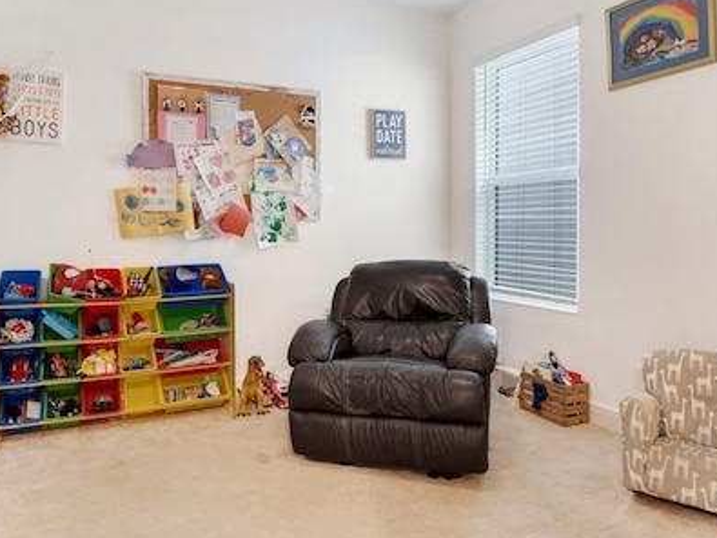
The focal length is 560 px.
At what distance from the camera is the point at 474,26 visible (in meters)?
3.90

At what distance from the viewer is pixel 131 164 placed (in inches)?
121

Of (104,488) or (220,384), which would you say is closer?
(104,488)

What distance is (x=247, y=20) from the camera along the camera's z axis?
335cm

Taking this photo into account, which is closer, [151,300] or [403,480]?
[403,480]

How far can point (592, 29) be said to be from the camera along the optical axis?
310 centimetres

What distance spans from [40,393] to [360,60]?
9.29 ft

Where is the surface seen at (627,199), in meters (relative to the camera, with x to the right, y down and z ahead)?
(1.37, -0.37, 2.99)

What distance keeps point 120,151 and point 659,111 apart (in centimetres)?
283

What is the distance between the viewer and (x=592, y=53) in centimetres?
312

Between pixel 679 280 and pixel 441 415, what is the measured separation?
1.35 m

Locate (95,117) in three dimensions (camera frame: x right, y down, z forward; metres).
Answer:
(-1.48, -0.85, 2.98)

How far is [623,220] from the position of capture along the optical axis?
3010 mm

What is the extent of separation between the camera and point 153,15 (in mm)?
3080

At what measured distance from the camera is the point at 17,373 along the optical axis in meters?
2.73

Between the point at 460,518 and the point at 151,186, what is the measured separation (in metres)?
2.32

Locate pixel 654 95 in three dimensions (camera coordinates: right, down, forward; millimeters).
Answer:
(1438, -856, 2830)

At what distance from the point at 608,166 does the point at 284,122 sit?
1892mm

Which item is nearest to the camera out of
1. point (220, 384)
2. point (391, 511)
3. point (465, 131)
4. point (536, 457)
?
point (391, 511)

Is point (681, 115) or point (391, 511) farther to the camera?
point (681, 115)

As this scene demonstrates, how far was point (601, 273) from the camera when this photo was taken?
3.14 meters

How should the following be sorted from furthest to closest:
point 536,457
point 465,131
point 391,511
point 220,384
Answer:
1. point 465,131
2. point 220,384
3. point 536,457
4. point 391,511

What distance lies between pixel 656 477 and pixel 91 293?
105 inches
